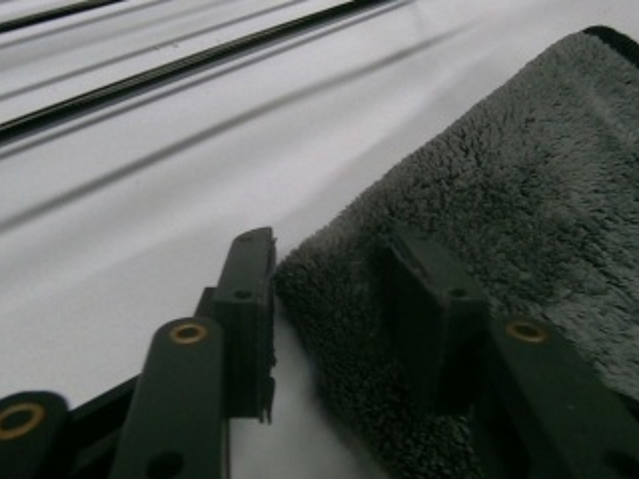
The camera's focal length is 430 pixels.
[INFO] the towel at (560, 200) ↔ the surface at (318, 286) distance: 62 mm
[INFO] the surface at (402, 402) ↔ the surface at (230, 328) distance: 38 mm
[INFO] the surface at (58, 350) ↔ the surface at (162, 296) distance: 26 mm
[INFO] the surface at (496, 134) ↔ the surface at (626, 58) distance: 53 mm
